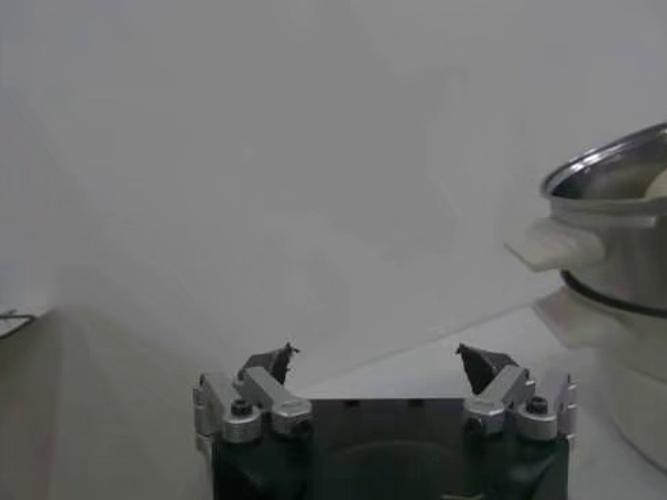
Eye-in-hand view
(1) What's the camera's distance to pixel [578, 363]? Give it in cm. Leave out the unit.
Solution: 48.1
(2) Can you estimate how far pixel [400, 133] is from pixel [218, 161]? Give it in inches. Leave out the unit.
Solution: 9.8
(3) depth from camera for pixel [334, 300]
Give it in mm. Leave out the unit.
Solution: 654
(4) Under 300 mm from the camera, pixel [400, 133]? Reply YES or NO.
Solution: NO
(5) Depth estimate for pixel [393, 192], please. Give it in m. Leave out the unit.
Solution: 0.622
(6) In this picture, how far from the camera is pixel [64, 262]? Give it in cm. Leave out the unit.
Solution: 63.8
